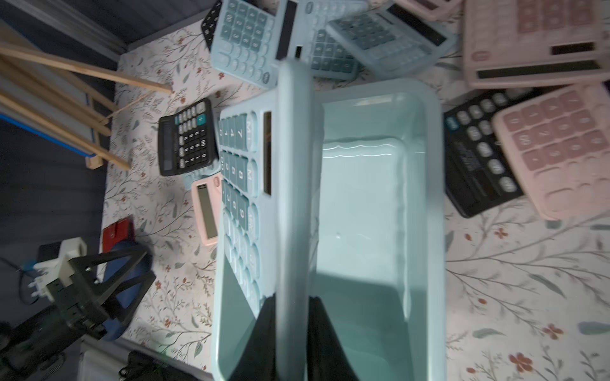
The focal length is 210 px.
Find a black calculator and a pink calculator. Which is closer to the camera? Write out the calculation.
Black calculator: pixel (187, 138), depth ≈ 41.4 cm
Pink calculator: pixel (545, 137), depth ≈ 23.0 cm
Compare the depths: 23.0 < 41.4
Closer to the camera: pink calculator
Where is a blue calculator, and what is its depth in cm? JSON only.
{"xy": [395, 43], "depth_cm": 28.3}
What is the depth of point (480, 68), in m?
0.264
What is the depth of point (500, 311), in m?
0.256
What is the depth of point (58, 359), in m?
0.268
